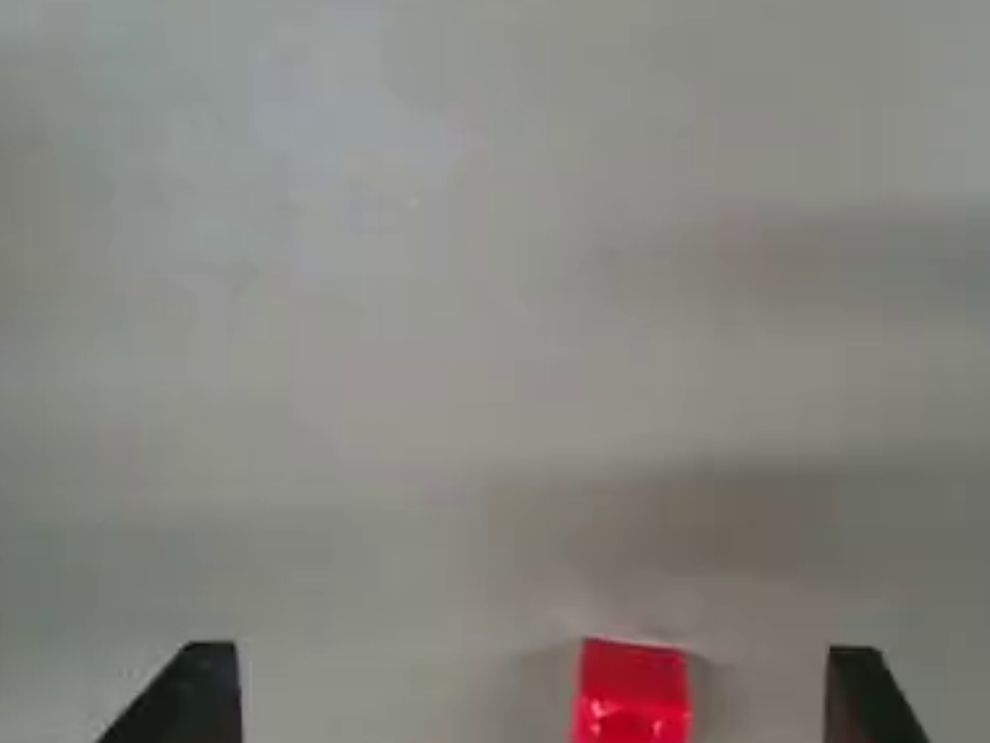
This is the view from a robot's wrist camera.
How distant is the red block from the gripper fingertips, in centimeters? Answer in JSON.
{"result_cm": 13.4}
